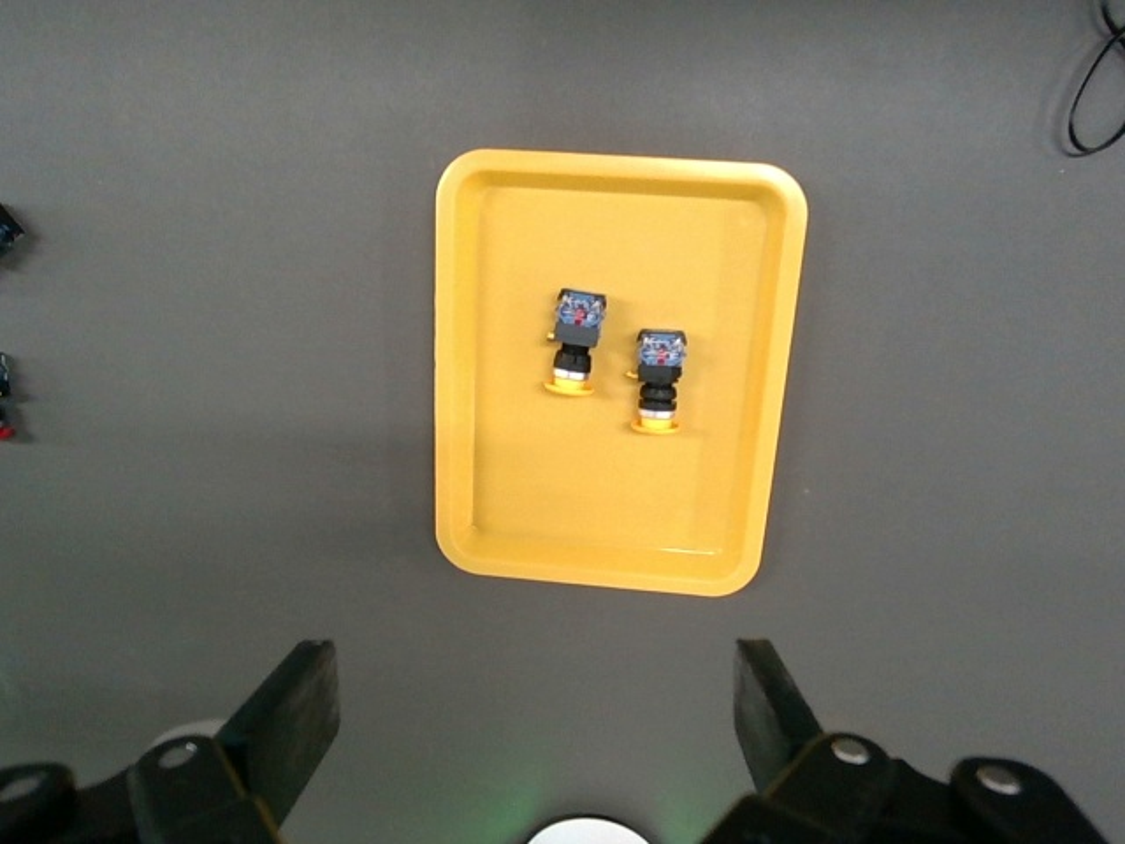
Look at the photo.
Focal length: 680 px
width check, the tray vs 0.2 meters: is it wider
a) No
b) Yes
b)

